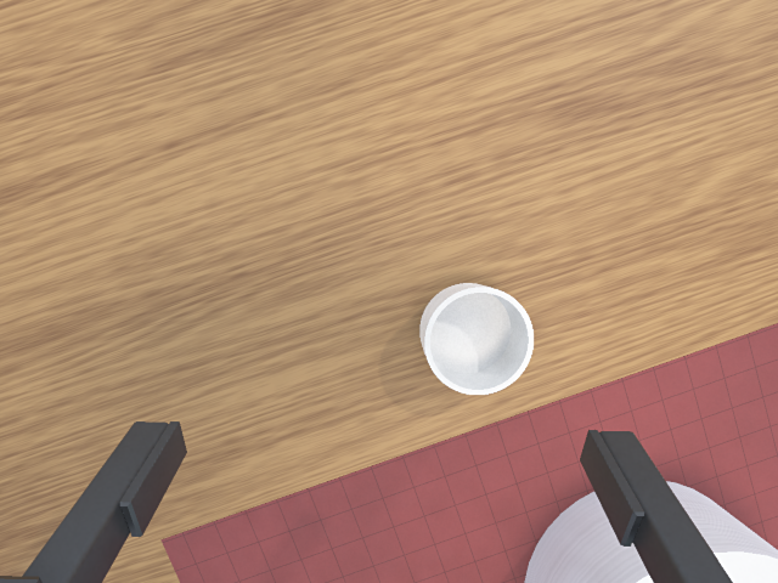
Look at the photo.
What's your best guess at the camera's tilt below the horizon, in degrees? 83
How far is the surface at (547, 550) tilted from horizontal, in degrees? 90
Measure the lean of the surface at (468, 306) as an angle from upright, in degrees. 90
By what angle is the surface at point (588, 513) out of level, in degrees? 90
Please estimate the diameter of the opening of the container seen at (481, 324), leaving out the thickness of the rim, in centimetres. 4
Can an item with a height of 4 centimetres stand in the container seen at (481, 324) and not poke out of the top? no
